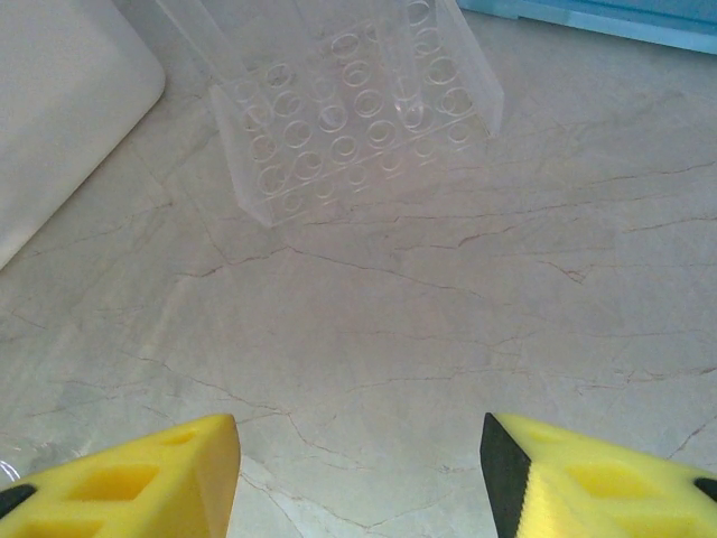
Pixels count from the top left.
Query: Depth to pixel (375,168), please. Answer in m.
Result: Maybe 0.238 m.
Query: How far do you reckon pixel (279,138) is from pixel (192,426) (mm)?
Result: About 192 mm apart.
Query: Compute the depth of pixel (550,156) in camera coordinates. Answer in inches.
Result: I'd estimate 8.6 in.
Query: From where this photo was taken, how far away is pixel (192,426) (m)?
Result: That's 0.084 m.
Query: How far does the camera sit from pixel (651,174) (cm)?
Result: Estimated at 20.6 cm.
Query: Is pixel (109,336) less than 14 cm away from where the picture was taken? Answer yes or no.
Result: no
